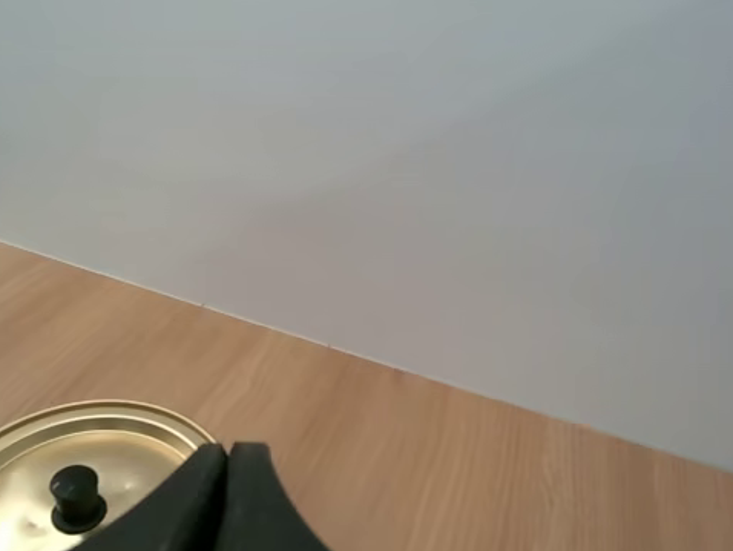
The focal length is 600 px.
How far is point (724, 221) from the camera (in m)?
0.378
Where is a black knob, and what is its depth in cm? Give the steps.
Location: (78, 507)
Endpoints: (75, 465), (81, 531)
Span in the image = sqrt((81 - 75)^2 + (531 - 465)^2) = 66 px
True span: about 3.3 cm
Distance from the camera = focal length * true span / span in the image = 600 * 3.3 / 66 = 30.0 cm
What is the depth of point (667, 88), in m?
0.353
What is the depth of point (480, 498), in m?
0.430
